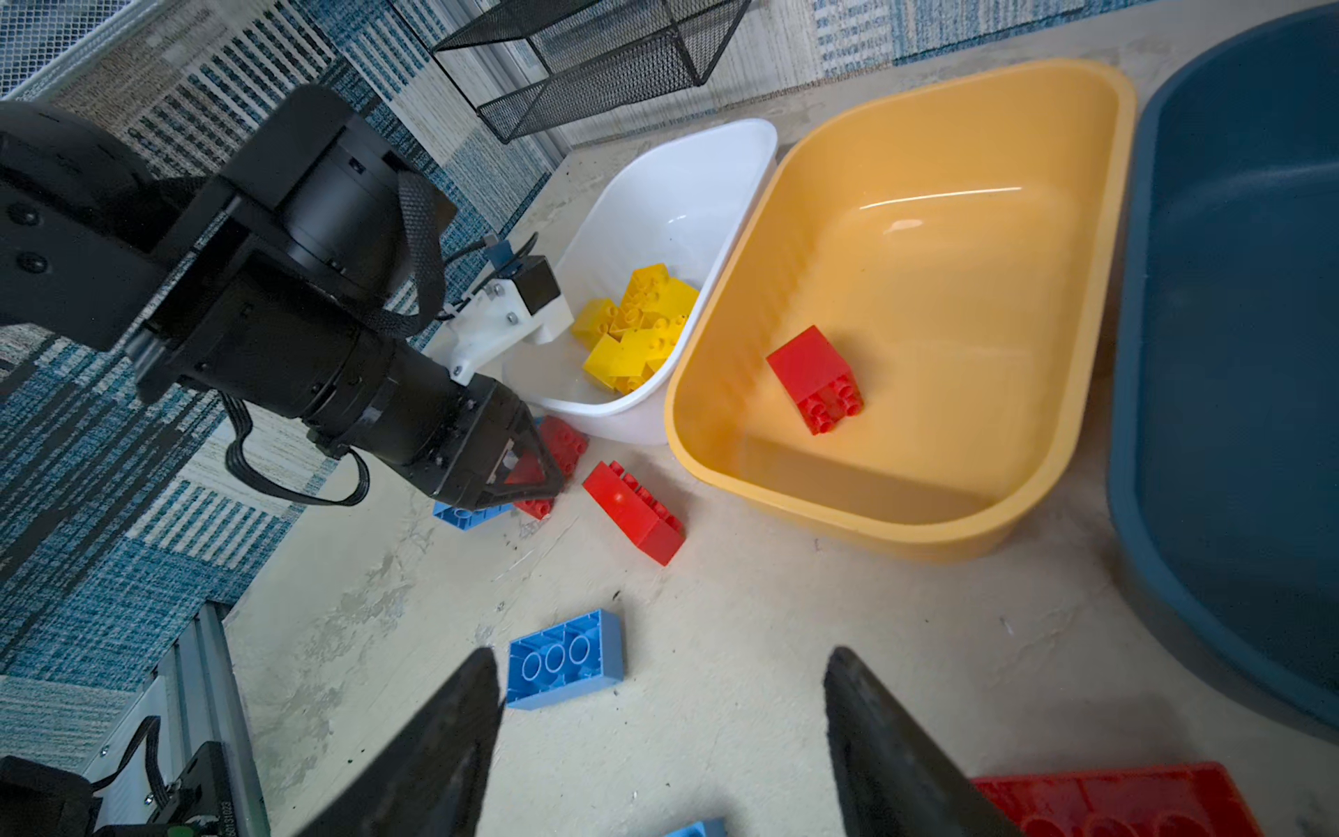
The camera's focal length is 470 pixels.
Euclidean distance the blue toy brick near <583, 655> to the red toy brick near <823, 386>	18.5 cm.
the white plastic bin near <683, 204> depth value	43.2 cm.
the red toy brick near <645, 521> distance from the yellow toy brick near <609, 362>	13.0 cm.
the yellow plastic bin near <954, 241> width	17.4 cm.
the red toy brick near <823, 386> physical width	3.2 cm.
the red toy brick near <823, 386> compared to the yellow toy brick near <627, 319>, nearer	The red toy brick.
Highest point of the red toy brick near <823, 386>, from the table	3.7 cm.
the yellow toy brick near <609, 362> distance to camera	34.7 cm.
